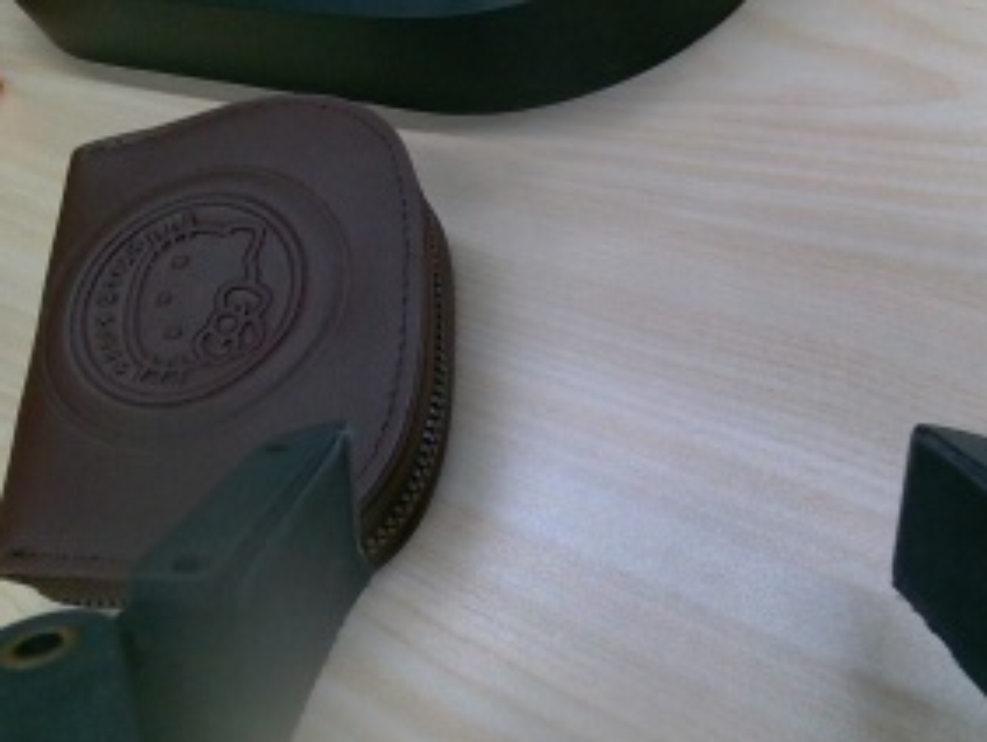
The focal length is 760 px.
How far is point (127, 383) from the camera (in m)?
0.143
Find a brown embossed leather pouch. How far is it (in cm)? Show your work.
Location: (246, 306)
Endpoints: (39, 317), (447, 401)
Apparent size = √((447 - 39)² + (401 - 317)²) = 417 px
Real size ≈ 8.6 cm
Distance = focal length · real size / apparent size = 760 · 8.6 / 417 = 15.7 cm
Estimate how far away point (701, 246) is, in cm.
16.7
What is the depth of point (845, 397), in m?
0.144
